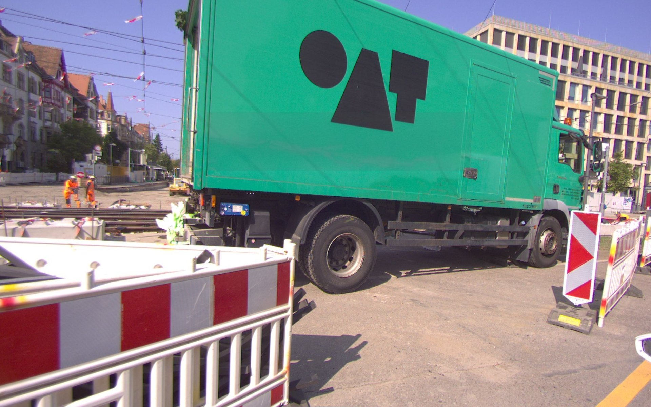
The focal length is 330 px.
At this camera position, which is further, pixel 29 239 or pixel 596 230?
pixel 29 239

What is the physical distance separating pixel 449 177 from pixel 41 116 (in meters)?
70.5

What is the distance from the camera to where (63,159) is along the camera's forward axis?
4693cm

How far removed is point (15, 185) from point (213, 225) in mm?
34228

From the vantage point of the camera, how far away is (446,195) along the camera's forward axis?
521cm

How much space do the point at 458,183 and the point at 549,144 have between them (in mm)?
2747

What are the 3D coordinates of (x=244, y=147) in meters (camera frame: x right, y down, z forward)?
(-0.94, -0.63, 3.75)

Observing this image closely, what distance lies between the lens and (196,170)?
11.5 ft

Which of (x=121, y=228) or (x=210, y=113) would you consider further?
(x=121, y=228)

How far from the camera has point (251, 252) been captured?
19.8 ft

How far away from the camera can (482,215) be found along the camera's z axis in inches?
223

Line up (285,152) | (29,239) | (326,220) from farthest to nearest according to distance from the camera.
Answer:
1. (29,239)
2. (326,220)
3. (285,152)

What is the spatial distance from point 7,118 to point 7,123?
801 mm

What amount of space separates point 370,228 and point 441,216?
4.44ft

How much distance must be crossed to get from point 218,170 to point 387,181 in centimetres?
228

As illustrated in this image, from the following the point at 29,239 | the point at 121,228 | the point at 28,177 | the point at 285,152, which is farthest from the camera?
the point at 28,177

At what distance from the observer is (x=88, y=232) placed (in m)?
6.55

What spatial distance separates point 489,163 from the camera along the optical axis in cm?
560

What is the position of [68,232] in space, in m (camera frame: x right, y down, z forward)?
(-4.98, 0.49, 6.41)

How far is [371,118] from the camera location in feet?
14.7

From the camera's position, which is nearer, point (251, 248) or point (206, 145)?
point (206, 145)

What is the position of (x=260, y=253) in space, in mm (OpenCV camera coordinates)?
(-1207, 809, 5971)

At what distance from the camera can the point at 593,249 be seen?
4.05 metres
